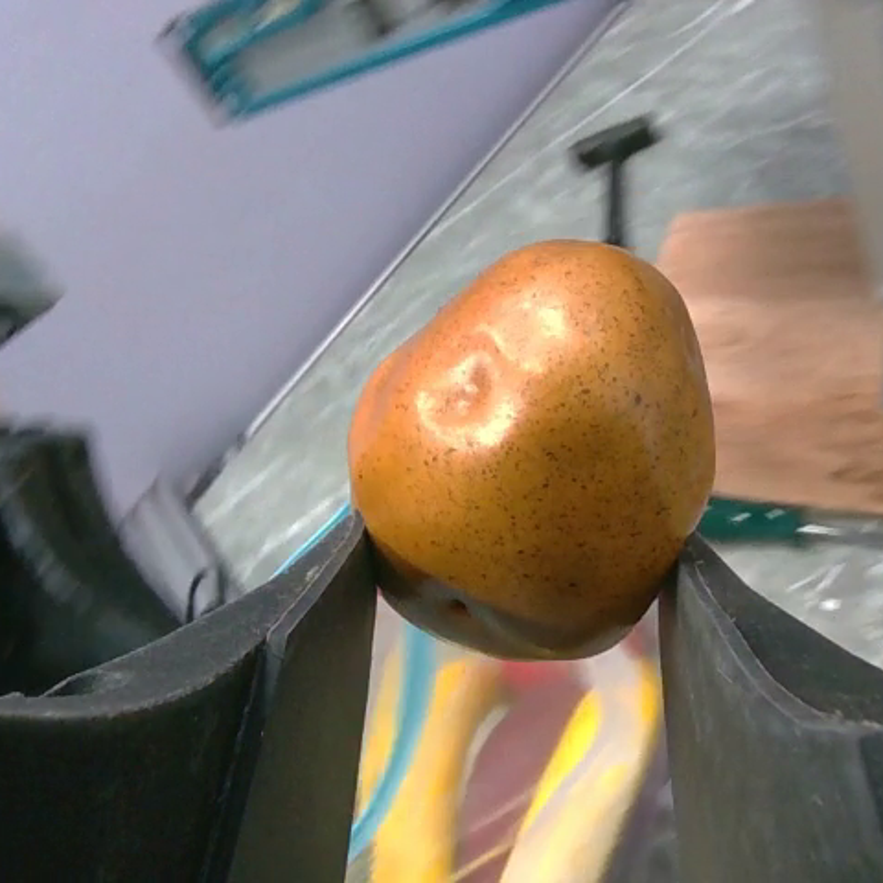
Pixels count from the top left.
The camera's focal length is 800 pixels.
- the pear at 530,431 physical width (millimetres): 56
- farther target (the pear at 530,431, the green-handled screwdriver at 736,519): green-handled screwdriver
